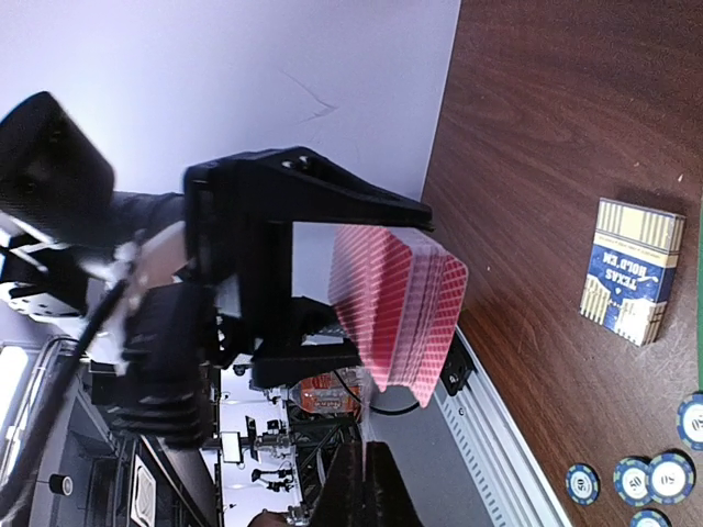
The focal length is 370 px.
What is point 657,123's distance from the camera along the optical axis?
0.19 metres

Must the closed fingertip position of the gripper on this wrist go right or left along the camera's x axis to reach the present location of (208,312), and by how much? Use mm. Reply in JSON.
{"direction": "left", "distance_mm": 50}

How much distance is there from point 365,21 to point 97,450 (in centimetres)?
502.6

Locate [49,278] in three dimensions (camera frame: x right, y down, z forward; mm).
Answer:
(-181, 10, 168)

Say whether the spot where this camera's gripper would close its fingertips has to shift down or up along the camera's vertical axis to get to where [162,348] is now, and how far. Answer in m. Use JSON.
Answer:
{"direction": "up", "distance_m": 0.032}

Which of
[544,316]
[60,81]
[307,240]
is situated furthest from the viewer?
[307,240]

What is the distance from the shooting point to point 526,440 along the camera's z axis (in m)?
0.33

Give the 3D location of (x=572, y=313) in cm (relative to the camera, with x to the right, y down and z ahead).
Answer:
(18.6, 4.5, 28.3)

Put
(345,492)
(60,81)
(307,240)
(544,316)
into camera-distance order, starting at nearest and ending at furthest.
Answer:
(345,492) < (544,316) < (60,81) < (307,240)

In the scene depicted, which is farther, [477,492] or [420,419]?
[420,419]

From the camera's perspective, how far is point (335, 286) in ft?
0.68

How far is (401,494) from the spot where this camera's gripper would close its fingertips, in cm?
2.8

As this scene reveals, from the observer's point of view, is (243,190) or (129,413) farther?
(243,190)

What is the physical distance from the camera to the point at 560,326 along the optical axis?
29.7cm

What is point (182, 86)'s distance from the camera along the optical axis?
45.5 cm

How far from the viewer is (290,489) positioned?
3113mm

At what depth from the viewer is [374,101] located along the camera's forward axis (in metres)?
0.52

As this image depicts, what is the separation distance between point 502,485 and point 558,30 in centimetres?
48.1

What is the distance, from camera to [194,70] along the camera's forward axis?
446 mm

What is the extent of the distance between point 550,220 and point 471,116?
184mm

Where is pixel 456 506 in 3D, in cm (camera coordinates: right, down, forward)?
(14.4, 35.7, 44.7)

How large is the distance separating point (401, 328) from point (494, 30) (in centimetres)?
39.0

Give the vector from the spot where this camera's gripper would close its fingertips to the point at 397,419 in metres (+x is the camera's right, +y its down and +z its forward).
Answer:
(0.076, 0.254, 0.583)

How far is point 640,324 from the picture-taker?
0.645ft

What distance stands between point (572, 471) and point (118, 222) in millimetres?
391

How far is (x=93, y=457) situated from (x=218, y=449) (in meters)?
1.80
